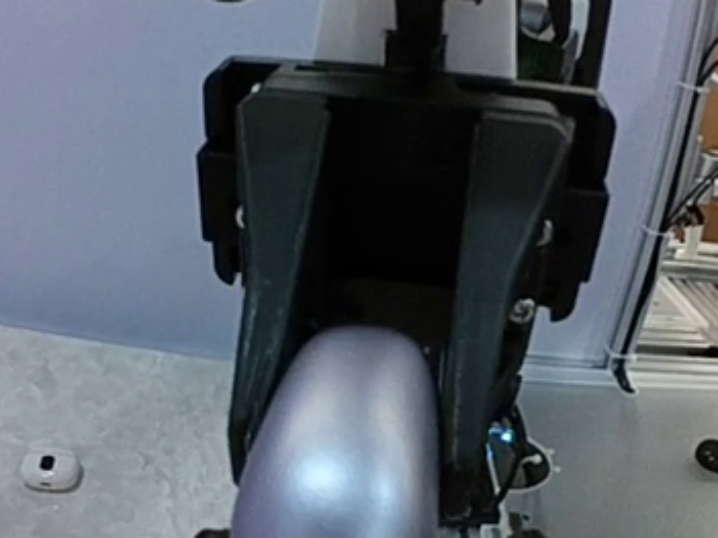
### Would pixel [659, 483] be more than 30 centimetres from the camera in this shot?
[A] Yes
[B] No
A

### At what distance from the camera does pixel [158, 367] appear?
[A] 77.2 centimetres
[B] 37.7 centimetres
A

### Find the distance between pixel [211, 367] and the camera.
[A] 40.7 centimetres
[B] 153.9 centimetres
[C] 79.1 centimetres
C

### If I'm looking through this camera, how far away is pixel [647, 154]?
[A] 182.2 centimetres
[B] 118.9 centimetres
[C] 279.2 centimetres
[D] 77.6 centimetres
D

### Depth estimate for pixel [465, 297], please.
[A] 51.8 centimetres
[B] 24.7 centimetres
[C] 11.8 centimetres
C

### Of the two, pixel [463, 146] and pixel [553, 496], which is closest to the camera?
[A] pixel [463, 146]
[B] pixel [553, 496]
A

